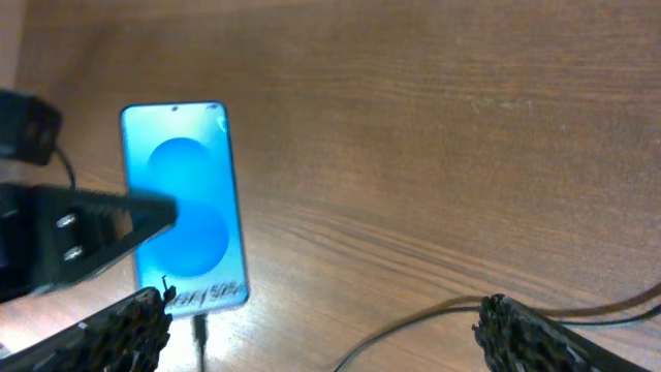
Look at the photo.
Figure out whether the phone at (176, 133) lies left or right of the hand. left
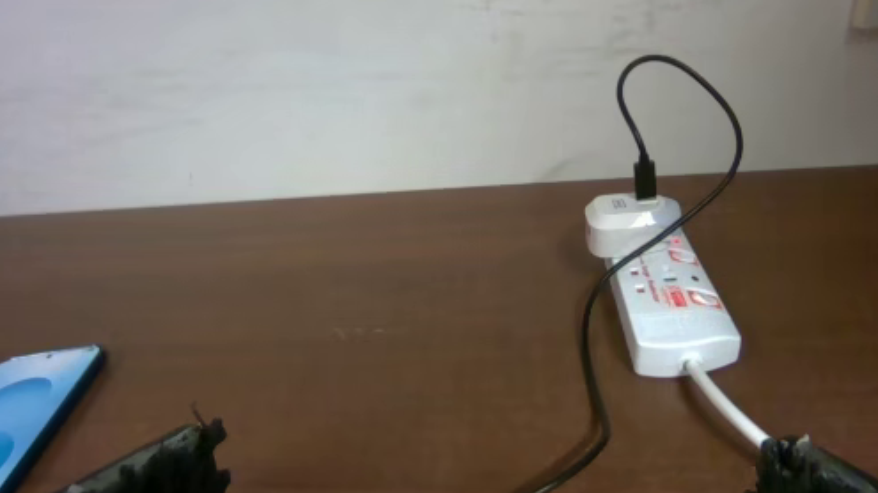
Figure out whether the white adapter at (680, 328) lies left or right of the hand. right
